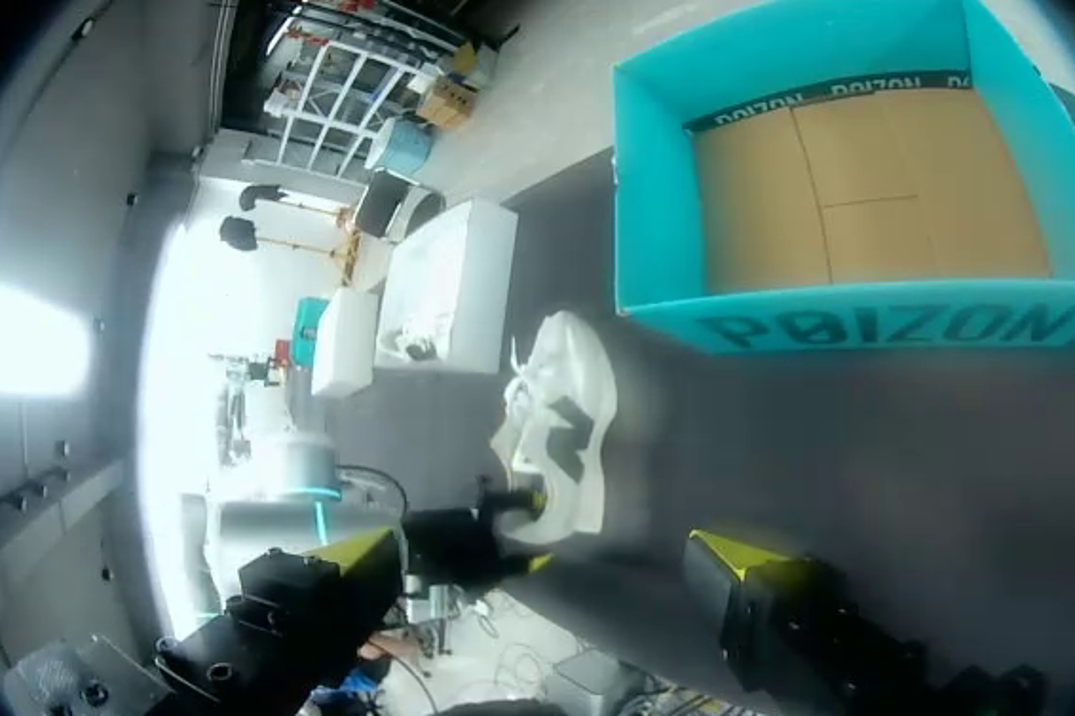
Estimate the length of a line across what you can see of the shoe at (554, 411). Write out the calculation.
True span ≈ 28.3 cm
Edge pixels: (539, 544), (567, 312)
Span in pixels = sqrt((567 - 539)^2 + (544 - 312)^2) = 234 px
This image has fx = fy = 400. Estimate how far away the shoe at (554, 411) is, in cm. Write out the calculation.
Distance from the camera = focal length * true span / span in pixels = 400 * 28.3 / 234 = 48.4 cm
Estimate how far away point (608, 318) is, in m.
0.500
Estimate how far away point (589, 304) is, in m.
0.528
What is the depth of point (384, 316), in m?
0.875
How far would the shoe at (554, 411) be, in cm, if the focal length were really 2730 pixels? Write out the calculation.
Distance from the camera = focal length * true span / span in pixels = 2730 * 28.3 / 234 = 330.2 cm
